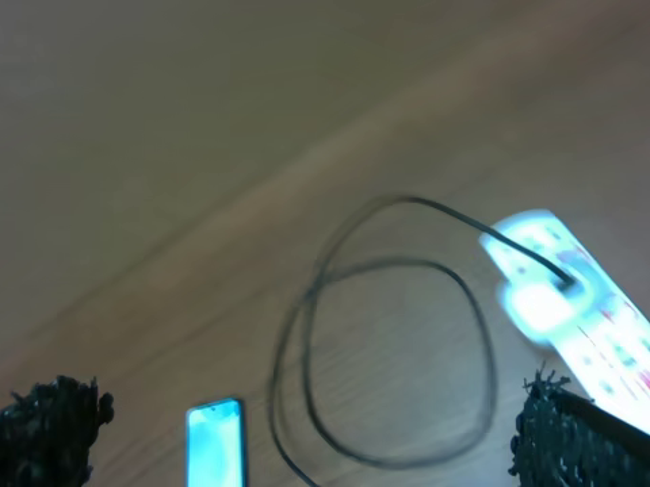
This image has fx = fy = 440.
Pick the farther one: the phone at (215,440) or the surface at (103,249). Return JSON. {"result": "surface at (103,249)"}
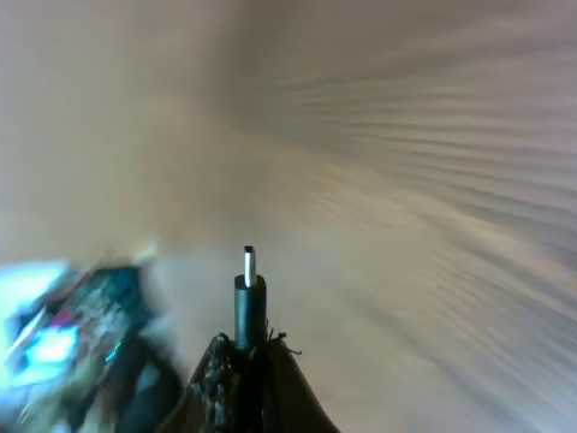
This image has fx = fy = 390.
Pick the farther one: the surface at (510,372) or the surface at (368,256). Return JSON. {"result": "surface at (368,256)"}
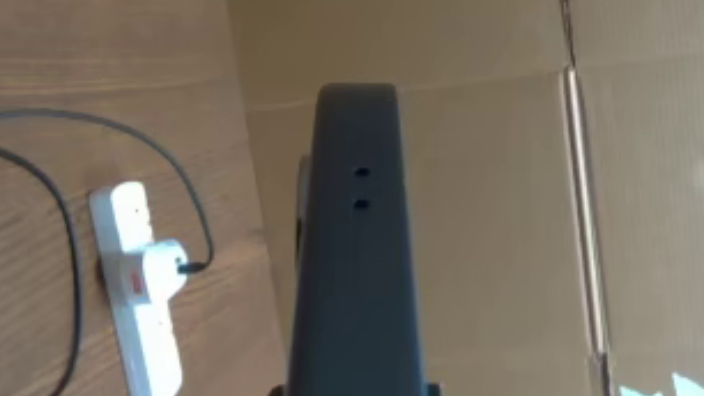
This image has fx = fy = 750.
Pick the farther one: the phone at (357,318) or the surface at (192,141). Return JSON. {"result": "surface at (192,141)"}
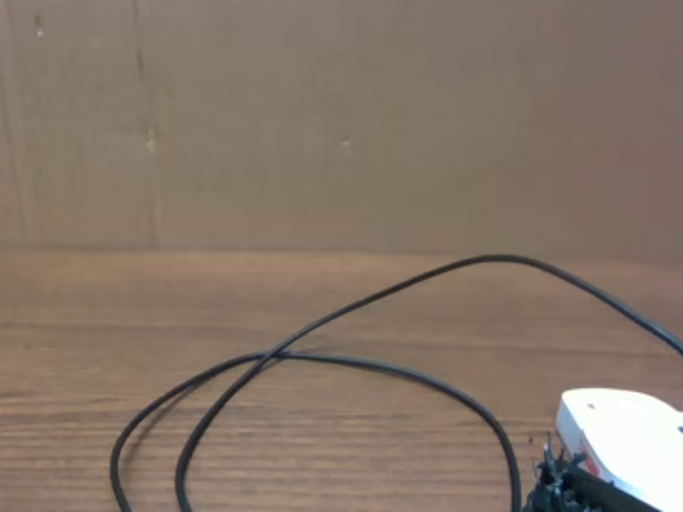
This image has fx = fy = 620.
Pick the farther one: the strip at (651,448) or the brown cardboard wall at (240,78). Return JSON. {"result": "brown cardboard wall"}
